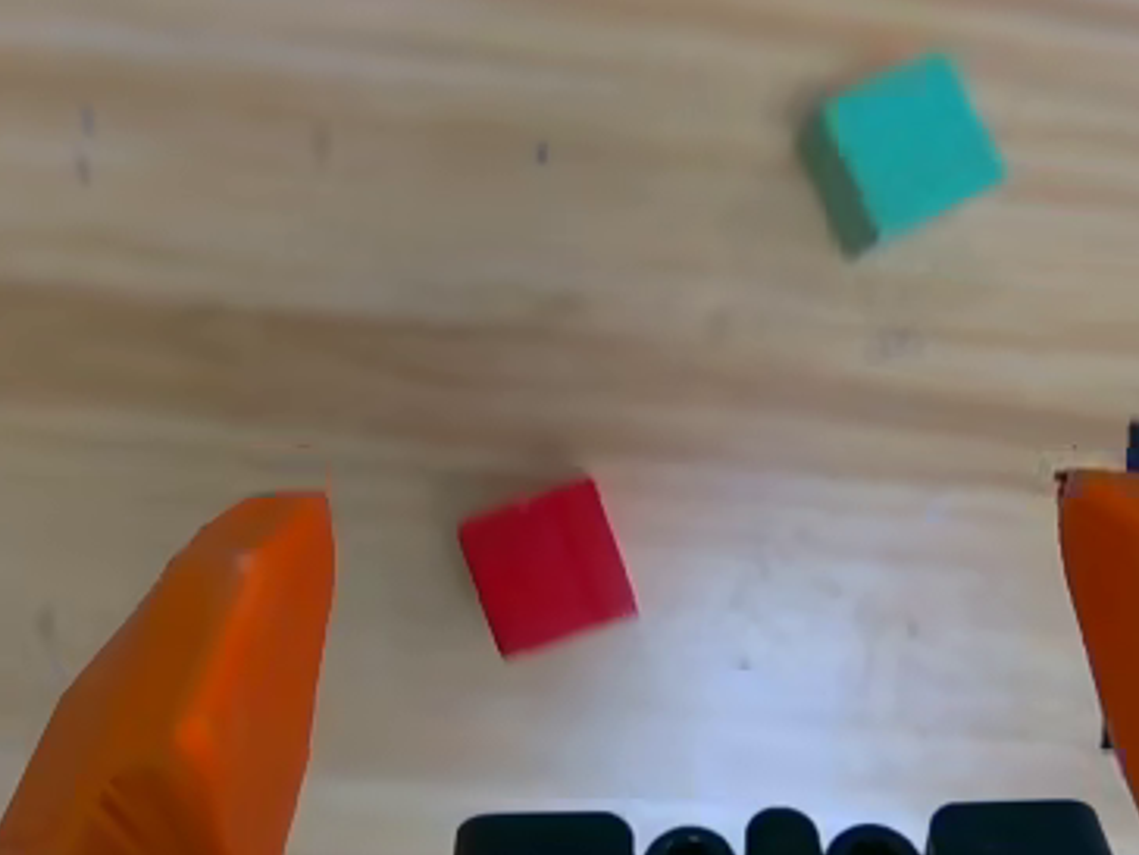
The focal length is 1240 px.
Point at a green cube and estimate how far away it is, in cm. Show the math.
Position in the image: (893, 151)
Edges: (864, 87), (929, 218)
Apparent size = √((929 − 864)² + (218 − 87)²) = 146 px
Actual size ≈ 4.1 cm
Distance from the camera = focal length × actual size ÷ apparent size = 1240 × 4.1 ÷ 146 = 34.8 cm
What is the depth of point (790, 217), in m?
0.378
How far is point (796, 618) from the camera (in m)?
0.377
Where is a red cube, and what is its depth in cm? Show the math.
Position in the image: (546, 559)
Edges: (480, 591), (616, 543)
Apparent size = √((616 − 480)² + (591 − 543)²) = 144 px
Actual size ≈ 3.9 cm
Distance from the camera = focal length × actual size ÷ apparent size = 1240 × 3.9 ÷ 144 = 33.6 cm
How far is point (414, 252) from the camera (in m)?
0.373
